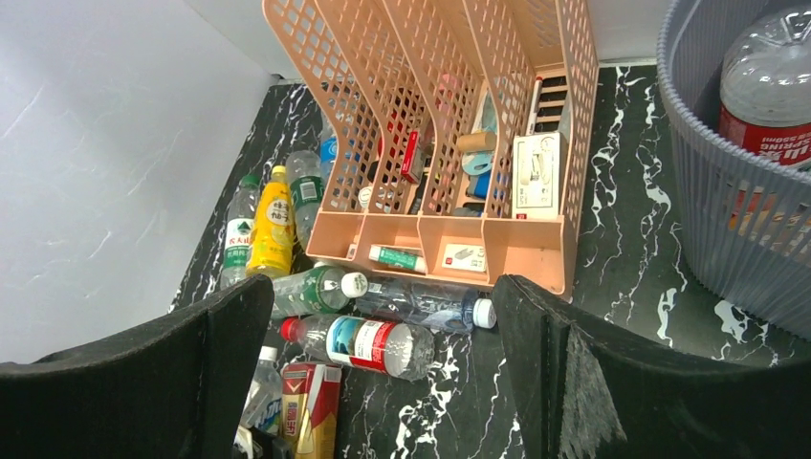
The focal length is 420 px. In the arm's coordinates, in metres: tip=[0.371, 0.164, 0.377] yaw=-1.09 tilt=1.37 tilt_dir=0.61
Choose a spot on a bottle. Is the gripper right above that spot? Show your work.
Bottle: pixel (386, 348)
Going straight down, the gripper lands at: (571, 380)
Error right in the picture: about -0.187 m
Error up in the picture: about 0.042 m
Picture right, in the arm's axes = (cos(yaw), sin(yaw)) = (cos(-1.09), sin(-1.09)) = (0.462, -0.887)
Picture up, in the arm's axes = (-sin(yaw), cos(yaw)) = (0.887, 0.462)
Move = error right * picture right + error up * picture up = -0.187 * (0.462, -0.887) + 0.042 * (0.887, 0.462) = (-0.049, 0.185) m
Target = tip + move = (0.371, 0.164) + (-0.049, 0.185) = (0.322, 0.349) m
Distance to move = sqrt((-0.049)^2 + 0.185^2) = 0.191 m
Lined up (within 0.02 m)? 0.191 >= 0.02, so no
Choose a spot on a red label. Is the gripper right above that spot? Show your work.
Red label: pixel (781, 143)
Going straight down, the gripper lands at: (571, 380)
Error right in the picture: about 0.181 m
Error up in the picture: about 0.113 m
Picture right, in the arm's axes = (cos(yaw), sin(yaw)) = (cos(-1.09), sin(-1.09)) = (0.462, -0.887)
Picture up, in the arm's axes = (-sin(yaw), cos(yaw)) = (0.887, 0.462)
Move = error right * picture right + error up * picture up = 0.181 * (0.462, -0.887) + 0.113 * (0.887, 0.462) = (0.184, -0.108) m
Target = tip + move = (0.371, 0.164) + (0.184, -0.108) = (0.555, 0.056) m
Distance to move = sqrt(0.184^2 + (-0.108)^2) = 0.213 m
Lined up (within 0.02 m)? 0.213 >= 0.02, so no
